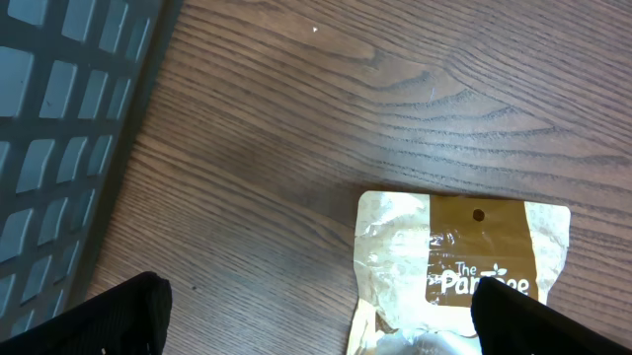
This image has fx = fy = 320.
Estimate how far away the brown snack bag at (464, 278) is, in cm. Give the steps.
Real span ~ 12.5 cm
Opposite edges: (355, 271), (552, 285)
Apparent span = sqrt((552 - 355)**2 + (285 - 271)**2) = 197 px
Depth = focal length * real span / apparent span = 320 * 12.5 / 197 = 20.3 cm
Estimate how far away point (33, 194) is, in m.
0.151
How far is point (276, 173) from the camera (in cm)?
23.6
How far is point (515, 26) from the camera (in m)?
0.212
